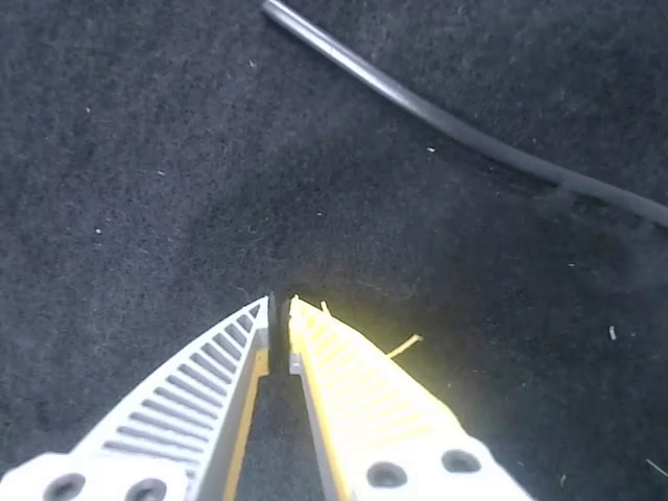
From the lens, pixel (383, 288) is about 0.123 meters away.
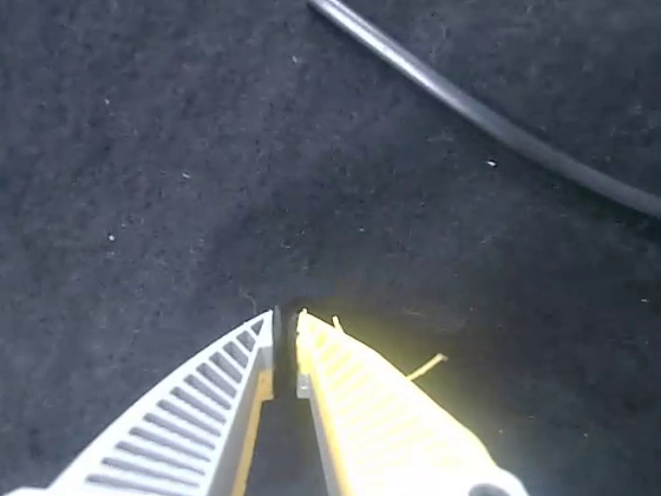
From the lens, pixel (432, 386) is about 0.123 meters away.
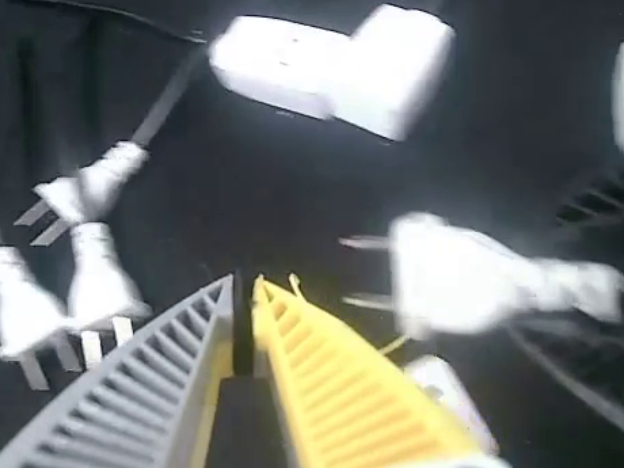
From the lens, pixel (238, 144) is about 0.248 meters away.
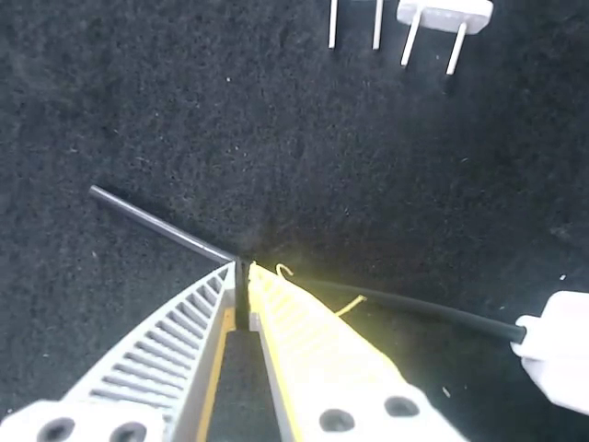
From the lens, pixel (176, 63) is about 0.125 meters away.
